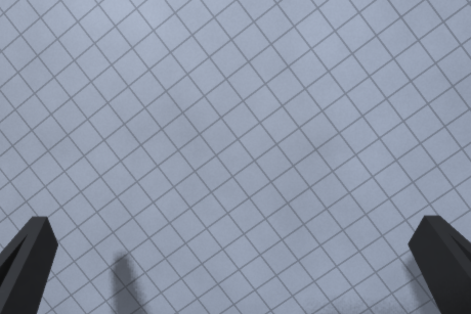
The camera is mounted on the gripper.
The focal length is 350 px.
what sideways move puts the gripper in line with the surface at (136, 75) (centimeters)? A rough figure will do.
Looks like 3 cm to the left.

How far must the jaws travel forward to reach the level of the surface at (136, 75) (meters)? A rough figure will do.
0.06 m from the fingertips.

